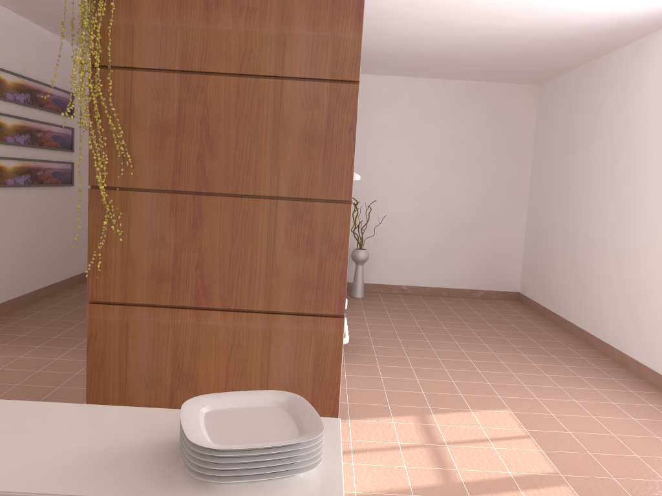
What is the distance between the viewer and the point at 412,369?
13.1 feet

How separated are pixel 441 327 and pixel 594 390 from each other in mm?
1663

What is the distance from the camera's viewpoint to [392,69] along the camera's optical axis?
6.13 m

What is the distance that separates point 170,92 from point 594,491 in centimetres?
237

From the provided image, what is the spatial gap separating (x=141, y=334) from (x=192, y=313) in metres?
0.20

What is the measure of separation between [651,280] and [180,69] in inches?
142

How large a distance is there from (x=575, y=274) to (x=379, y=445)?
3300 mm

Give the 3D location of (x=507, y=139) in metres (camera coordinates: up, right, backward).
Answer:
(1.24, 2.02, -6.59)

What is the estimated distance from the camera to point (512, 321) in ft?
18.5

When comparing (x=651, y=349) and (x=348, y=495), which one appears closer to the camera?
(x=348, y=495)

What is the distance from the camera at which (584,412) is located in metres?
3.39

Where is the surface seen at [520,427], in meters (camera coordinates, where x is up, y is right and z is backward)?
(-0.98, 1.03, -3.12)

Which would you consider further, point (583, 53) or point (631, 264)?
point (583, 53)

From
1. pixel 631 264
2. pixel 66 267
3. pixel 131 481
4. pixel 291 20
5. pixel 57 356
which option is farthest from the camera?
pixel 66 267

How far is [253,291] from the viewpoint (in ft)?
6.54

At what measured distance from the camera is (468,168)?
6626 millimetres

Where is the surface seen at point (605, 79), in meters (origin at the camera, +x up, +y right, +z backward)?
(1.46, 2.37, -4.94)

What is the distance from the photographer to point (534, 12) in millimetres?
3924

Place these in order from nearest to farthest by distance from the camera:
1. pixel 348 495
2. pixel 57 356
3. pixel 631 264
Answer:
pixel 348 495
pixel 57 356
pixel 631 264

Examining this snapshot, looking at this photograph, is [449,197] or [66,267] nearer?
[66,267]

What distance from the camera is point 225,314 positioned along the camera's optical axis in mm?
2002

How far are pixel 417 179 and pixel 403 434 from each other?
13.6ft

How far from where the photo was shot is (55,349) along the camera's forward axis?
3979 millimetres
